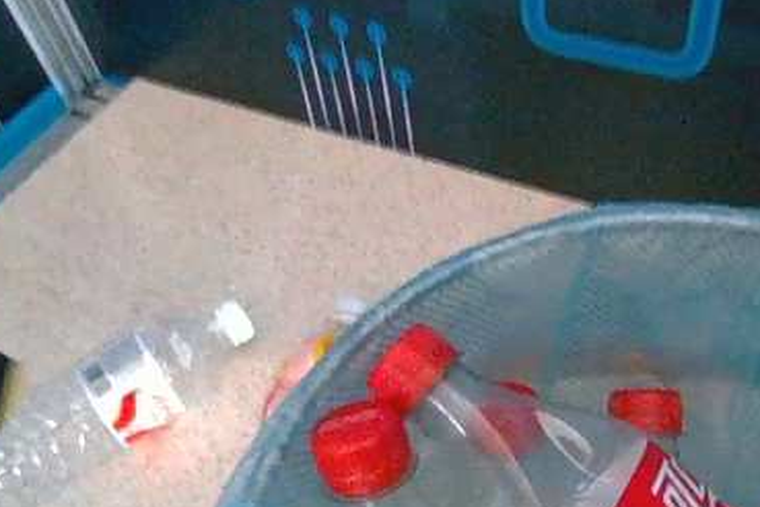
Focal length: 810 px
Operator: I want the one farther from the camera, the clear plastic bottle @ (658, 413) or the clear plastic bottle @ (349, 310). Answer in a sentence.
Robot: In terms of distance to the camera, between the clear plastic bottle @ (658, 413) and the clear plastic bottle @ (349, 310) the larger belongs to the clear plastic bottle @ (349, 310).
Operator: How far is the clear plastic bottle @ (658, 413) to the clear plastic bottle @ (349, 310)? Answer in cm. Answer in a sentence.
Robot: The 3D distance between the clear plastic bottle @ (658, 413) and the clear plastic bottle @ (349, 310) comes to 28.2 cm.
